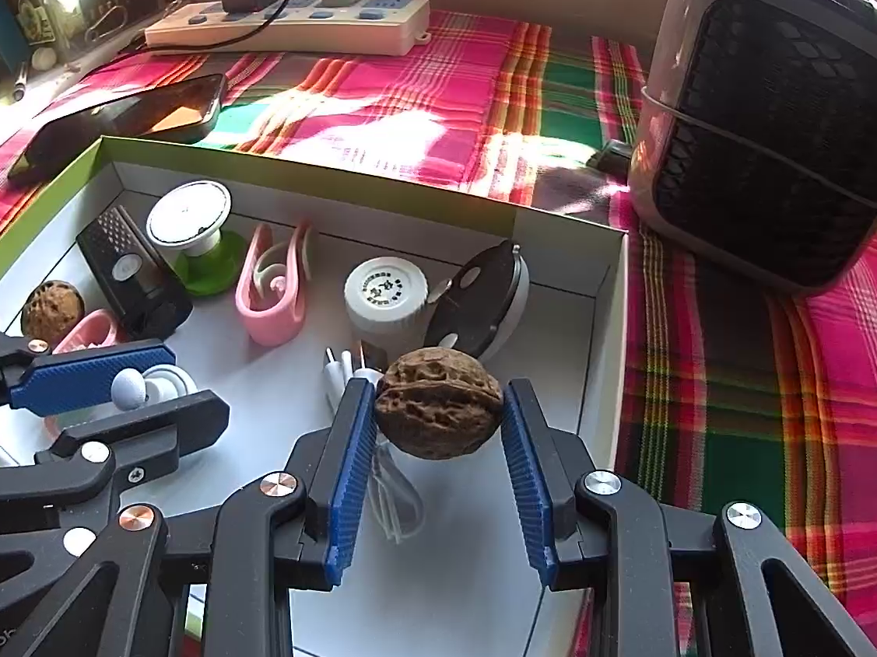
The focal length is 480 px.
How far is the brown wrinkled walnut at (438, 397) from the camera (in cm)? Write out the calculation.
Physical span ≈ 2.7 cm
Endpoints: (430, 459), (446, 348)
Span in the image = √((446 − 430)² + (459 − 348)²) = 112 px
Depth = focal length × physical span / span in the image = 480 × 2.7 / 112 = 11.6 cm
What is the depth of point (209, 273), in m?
0.166
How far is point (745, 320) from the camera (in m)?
0.168
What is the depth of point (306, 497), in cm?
7.7
